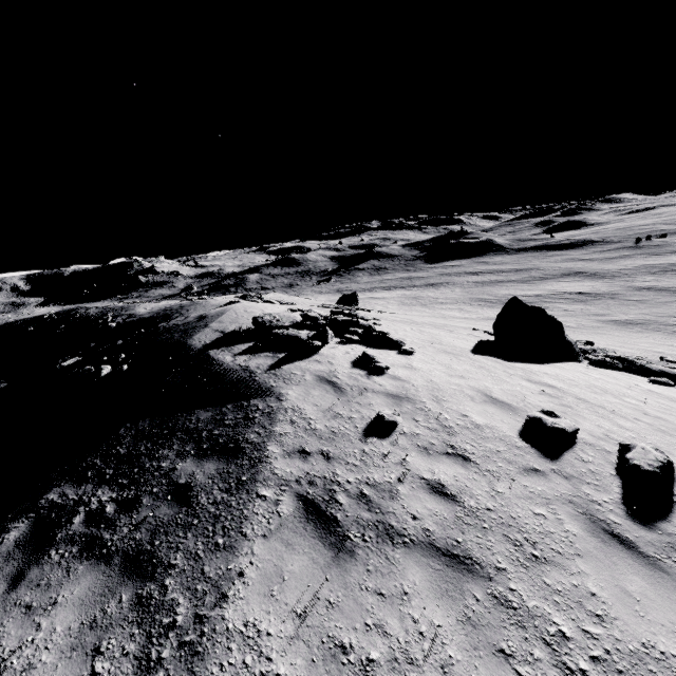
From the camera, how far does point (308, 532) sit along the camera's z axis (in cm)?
455

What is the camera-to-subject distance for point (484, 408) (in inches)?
320

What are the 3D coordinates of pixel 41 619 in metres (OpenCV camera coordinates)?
(-3.35, 3.18, 3.82)

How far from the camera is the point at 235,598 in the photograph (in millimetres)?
3748

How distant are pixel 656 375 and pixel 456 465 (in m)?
13.2

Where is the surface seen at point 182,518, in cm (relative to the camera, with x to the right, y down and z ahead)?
(-229, 265, 497)

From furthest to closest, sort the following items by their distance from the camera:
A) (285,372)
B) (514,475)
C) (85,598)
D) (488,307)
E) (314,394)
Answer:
(488,307) → (285,372) → (314,394) → (514,475) → (85,598)

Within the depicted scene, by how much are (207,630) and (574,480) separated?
19.9 ft

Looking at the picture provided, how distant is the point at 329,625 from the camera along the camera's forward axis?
3559 mm

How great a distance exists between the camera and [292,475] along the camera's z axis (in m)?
5.49

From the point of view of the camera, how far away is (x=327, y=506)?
497 centimetres

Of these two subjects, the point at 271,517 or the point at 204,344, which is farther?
the point at 204,344

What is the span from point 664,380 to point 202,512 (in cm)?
1602

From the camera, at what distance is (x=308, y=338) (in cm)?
1105

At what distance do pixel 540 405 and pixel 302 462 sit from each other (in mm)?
6453

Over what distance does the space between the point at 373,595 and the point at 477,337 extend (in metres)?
16.3

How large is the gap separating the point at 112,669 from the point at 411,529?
11.7 ft

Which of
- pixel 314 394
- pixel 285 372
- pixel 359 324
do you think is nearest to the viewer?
pixel 314 394

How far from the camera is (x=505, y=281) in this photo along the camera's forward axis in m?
70.9

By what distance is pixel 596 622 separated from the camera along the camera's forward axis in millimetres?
3750

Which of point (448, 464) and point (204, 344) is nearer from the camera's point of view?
point (448, 464)

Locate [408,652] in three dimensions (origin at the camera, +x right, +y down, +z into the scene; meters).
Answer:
(0.70, 3.15, 3.39)

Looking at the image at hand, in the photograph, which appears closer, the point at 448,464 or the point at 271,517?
the point at 271,517
